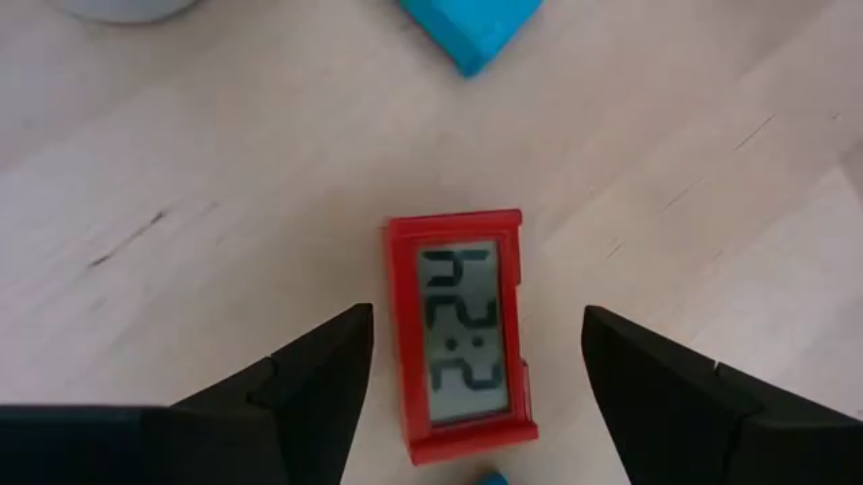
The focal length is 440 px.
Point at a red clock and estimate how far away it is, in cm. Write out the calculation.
Position in the image: (463, 334)
Edge pixels: (452, 214), (470, 455)
Span in the image = sqrt((470 - 452)^2 + (455 - 214)^2) = 242 px
Actual span ≈ 6.3 cm
Depth = focal length * actual span / span in the image = 440 * 6.3 / 242 = 11.5 cm
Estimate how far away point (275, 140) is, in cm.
11.3
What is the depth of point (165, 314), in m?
0.11
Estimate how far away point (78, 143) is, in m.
0.10
